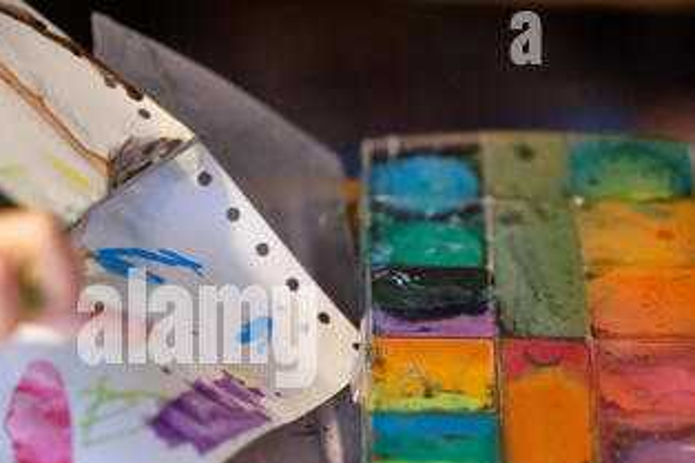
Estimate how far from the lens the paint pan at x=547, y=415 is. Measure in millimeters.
353 millimeters

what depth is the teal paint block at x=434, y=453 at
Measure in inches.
13.7 inches

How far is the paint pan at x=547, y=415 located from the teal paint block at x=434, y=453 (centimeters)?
3.0 centimeters

